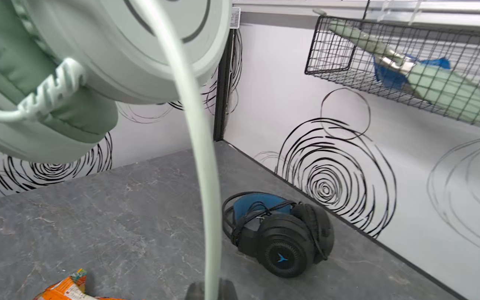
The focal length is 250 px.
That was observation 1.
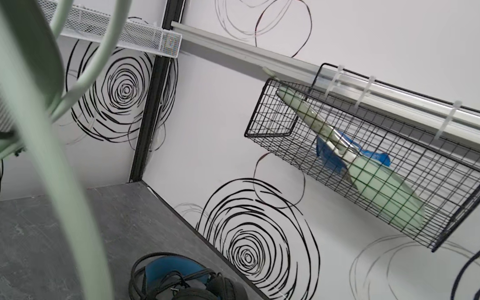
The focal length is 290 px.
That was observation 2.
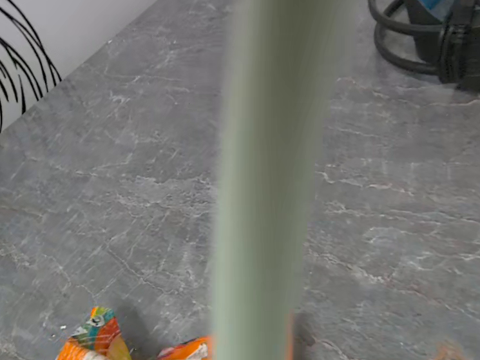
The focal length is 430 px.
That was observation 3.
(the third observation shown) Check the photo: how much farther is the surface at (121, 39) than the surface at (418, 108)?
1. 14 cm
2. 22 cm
2.

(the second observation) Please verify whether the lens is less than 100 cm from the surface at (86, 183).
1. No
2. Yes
2.

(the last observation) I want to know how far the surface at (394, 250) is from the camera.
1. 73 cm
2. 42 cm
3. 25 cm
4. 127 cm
3.

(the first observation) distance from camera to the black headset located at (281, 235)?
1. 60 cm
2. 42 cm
2.

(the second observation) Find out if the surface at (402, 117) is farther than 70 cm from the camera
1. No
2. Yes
1.

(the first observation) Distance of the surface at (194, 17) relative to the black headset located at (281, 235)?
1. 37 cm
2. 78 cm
1.

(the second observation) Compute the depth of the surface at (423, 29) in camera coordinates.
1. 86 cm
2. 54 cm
2.

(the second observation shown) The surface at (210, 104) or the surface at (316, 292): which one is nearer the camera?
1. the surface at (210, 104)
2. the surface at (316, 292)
2.

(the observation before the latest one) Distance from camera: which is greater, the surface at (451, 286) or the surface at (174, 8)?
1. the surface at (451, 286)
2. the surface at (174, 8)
2.

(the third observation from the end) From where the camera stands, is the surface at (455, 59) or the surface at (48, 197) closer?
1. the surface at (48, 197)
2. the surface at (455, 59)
2.

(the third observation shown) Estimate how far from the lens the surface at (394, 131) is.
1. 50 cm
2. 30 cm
2.

